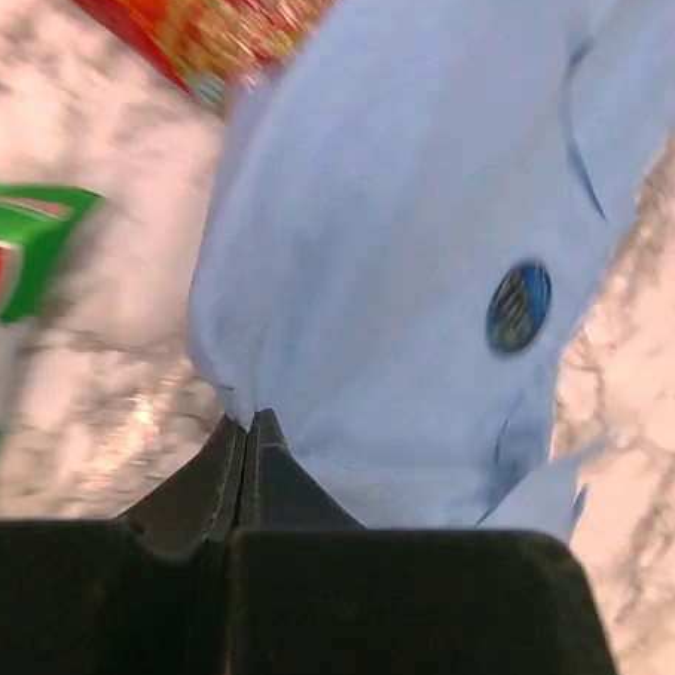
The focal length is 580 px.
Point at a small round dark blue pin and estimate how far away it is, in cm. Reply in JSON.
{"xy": [518, 311], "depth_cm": 36.5}
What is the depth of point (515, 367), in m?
0.37
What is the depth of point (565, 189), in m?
0.36
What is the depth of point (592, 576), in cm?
40.0
